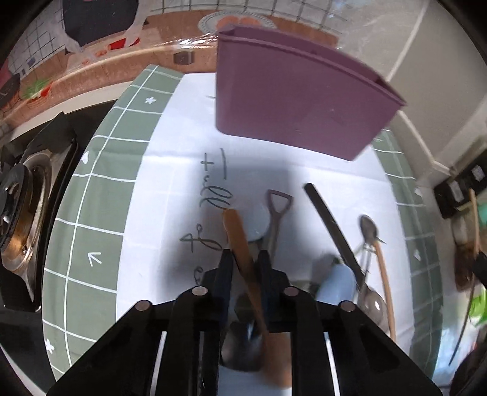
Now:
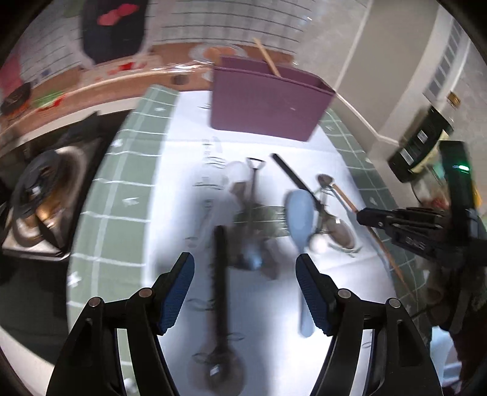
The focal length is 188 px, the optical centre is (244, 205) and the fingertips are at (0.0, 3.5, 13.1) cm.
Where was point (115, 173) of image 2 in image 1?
[76, 209]
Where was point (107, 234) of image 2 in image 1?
[69, 303]
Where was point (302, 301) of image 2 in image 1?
out of view
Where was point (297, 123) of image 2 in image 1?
[345, 136]
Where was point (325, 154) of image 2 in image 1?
[373, 184]
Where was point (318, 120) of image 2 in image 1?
[375, 135]
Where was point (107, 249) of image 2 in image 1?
[71, 322]
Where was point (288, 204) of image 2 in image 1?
[321, 280]
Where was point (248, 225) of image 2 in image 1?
[255, 314]
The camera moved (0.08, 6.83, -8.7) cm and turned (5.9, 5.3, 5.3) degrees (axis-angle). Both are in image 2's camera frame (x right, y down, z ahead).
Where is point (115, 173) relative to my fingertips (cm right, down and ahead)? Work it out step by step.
Same point in image 1: (76, 209)
Lens distortion: too large to triangulate
Depth by eye ≈ 18.8 cm
Right of the camera ≈ -15.8 cm
Down from the camera ≈ -4.0 cm
Offset = (right, down, depth) − fingertips = (-15.8, -4.0, 18.8) − (0.0, 3.5, 13.1) = (-15.8, -7.5, 5.7) cm
Between the fingers? no
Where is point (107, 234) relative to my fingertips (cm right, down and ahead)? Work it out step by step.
Same point in image 1: (69, 303)
Lens distortion: too large to triangulate
Depth by eye ≈ 15.1 cm
Right of the camera ≈ -13.7 cm
Down from the camera ≈ 2.8 cm
Offset = (right, down, depth) − fingertips = (-13.7, 2.8, 15.1) − (0.0, 3.5, 13.1) = (-13.7, -0.7, 2.0) cm
Between the fingers? no
